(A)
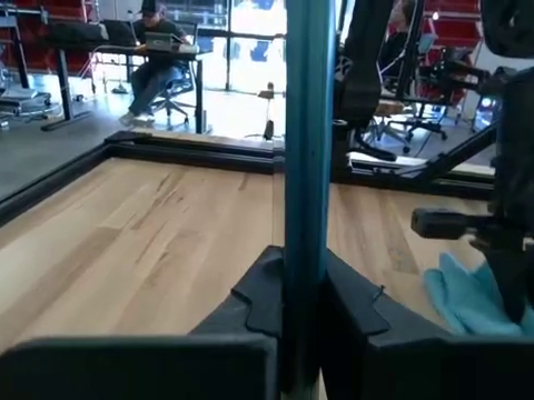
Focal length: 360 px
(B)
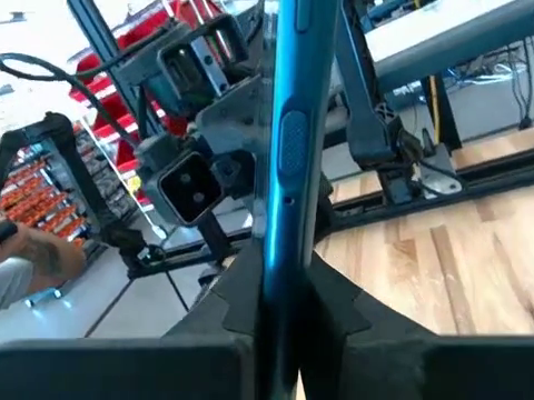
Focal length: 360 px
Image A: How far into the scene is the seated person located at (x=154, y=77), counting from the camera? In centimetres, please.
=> Looks like 342.5 cm.
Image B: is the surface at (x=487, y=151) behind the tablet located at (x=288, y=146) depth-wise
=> Yes
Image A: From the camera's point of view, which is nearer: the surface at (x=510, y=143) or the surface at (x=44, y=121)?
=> The surface at (x=510, y=143) is closer to the camera.
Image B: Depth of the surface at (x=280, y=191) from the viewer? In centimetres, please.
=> 6.9 cm or so.
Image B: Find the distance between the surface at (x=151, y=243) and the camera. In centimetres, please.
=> Roughly 85.6 cm from the viewpoint.
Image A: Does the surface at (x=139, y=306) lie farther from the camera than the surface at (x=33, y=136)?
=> No
